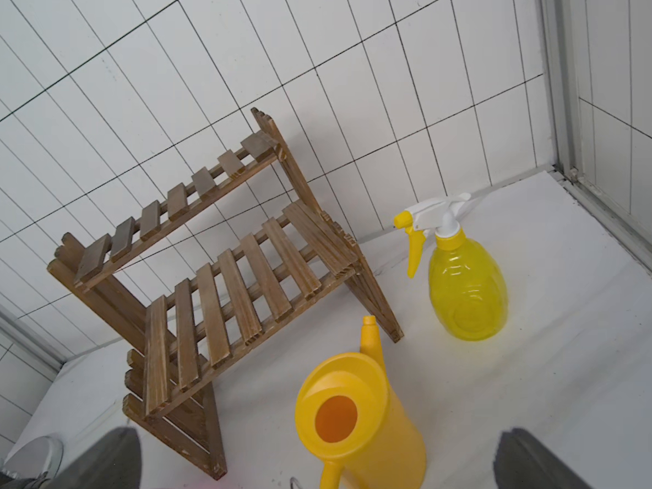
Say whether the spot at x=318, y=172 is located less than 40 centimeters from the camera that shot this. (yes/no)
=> No
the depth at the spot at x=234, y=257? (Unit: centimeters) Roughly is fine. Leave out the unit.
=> 55
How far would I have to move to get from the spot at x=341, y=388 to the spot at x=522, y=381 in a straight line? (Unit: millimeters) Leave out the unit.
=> 205
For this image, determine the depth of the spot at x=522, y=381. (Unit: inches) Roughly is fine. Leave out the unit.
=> 16
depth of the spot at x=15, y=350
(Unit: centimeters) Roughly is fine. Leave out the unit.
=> 87
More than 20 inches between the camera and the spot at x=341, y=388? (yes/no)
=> No
